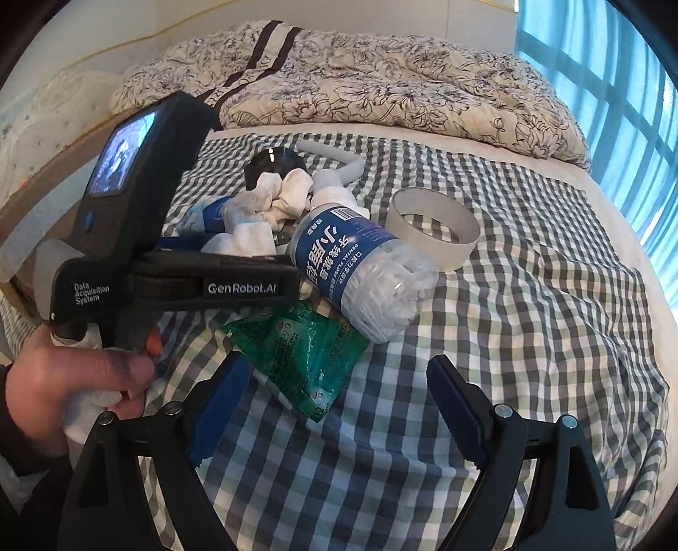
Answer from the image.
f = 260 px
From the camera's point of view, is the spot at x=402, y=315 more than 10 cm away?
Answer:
Yes.
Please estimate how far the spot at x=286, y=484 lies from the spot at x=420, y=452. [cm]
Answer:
About 7.4 cm apart.
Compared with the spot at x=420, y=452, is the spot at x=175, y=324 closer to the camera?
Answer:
No.
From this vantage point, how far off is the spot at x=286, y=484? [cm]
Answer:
Estimated at 10.4 cm.
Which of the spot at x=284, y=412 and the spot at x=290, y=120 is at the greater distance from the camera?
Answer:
My answer is the spot at x=290, y=120.
